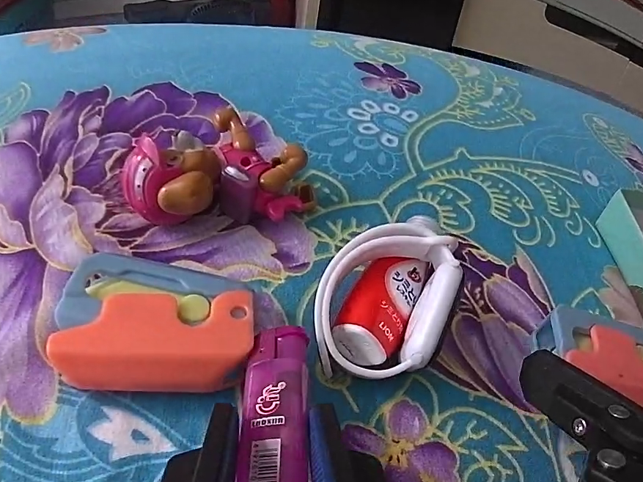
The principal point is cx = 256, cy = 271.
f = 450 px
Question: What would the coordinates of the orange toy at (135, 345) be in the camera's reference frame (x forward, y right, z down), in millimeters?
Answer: (140, -43, 15)

